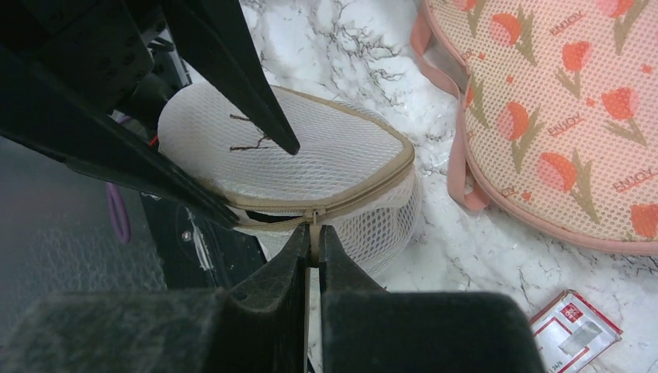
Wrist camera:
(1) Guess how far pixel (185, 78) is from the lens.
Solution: 0.449 m
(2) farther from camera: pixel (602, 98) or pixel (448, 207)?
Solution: pixel (448, 207)
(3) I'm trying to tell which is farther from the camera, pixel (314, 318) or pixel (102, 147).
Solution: pixel (102, 147)
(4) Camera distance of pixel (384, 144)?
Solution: 0.186 m
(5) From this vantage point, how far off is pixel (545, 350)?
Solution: 0.231 m
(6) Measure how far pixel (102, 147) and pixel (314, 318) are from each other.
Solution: 0.096 m
